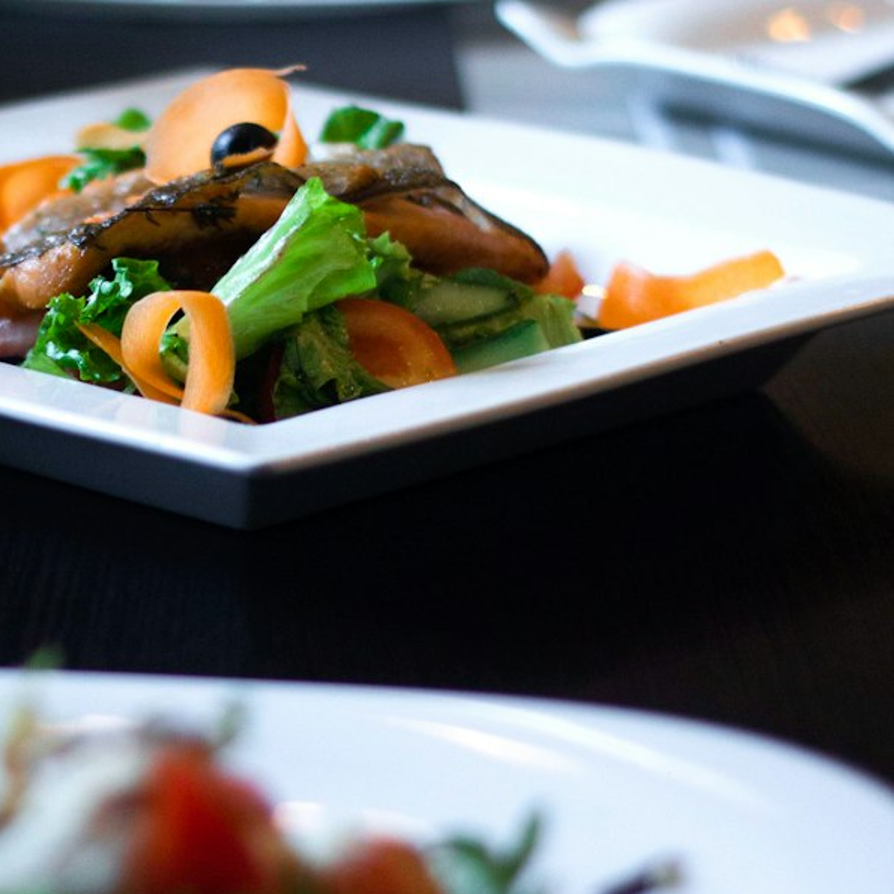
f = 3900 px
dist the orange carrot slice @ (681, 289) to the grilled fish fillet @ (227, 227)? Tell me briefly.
Close to 4.4 in.

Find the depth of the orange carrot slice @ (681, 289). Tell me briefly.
Approximately 35.0 in.

